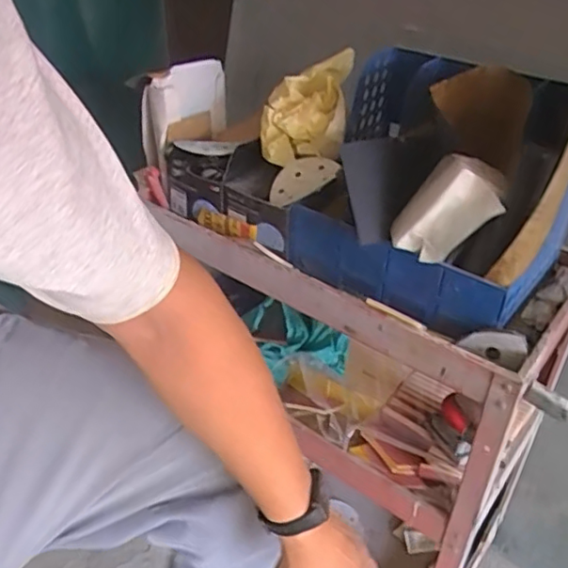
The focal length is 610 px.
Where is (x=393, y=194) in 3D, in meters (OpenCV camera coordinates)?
(0.148, -0.122, 0.824)

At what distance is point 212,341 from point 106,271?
89mm

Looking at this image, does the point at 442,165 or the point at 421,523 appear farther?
the point at 421,523

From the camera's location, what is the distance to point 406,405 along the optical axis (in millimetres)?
1062

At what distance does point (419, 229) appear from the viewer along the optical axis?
787 millimetres

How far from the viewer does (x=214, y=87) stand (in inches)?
39.86

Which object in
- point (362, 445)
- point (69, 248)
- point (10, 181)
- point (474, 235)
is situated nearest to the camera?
point (10, 181)

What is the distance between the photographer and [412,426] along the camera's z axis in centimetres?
102.6

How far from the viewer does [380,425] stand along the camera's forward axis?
1.05 metres

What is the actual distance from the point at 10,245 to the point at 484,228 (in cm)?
58.7

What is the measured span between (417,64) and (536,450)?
0.80 m

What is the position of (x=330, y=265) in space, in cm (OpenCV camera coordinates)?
(6.8, -2.7, 89.2)

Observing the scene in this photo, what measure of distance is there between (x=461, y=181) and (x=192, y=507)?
0.48 meters

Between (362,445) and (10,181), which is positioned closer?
(10,181)

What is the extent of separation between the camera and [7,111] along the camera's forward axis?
273 millimetres

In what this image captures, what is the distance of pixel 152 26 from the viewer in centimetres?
133.8

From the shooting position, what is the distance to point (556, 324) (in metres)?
0.82

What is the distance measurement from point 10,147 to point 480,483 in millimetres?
743

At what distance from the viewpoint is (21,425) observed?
52.0 cm

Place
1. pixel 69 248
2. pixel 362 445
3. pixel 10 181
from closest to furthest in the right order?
pixel 10 181
pixel 69 248
pixel 362 445

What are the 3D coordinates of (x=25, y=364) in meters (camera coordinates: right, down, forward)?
(-0.230, 0.071, 0.541)

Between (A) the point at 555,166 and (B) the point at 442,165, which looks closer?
(A) the point at 555,166

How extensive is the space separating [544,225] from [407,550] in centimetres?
81.9
